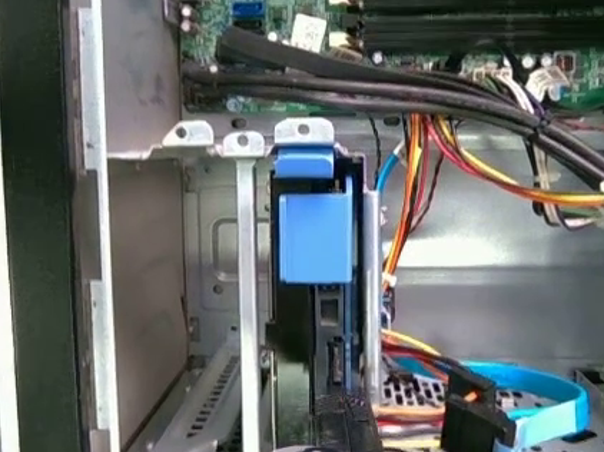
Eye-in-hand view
1. From this vantage point, how far off is pixel [551, 172]? Roughly is fine. Say it as you would aloud.
twenty-four centimetres
2. I'm checking: pixel [143, 386] further than 10 centimetres from the camera?
yep
3. Please give distance of the disk located at [315, 239] from pixel [349, 362]. Roughly is fine. Say it as you would aloud.
four centimetres
4. Need depth of pixel [349, 362] from the camera. Roughly is fine. Say it as you would aloud.
eighteen centimetres
5. Work out whether pixel [96, 139] or pixel [195, 193] is the more distant one.
pixel [195, 193]
6. what depth is the disk located at [315, 239] at
Roughly is fine. Say it as you would aloud.
seventeen centimetres
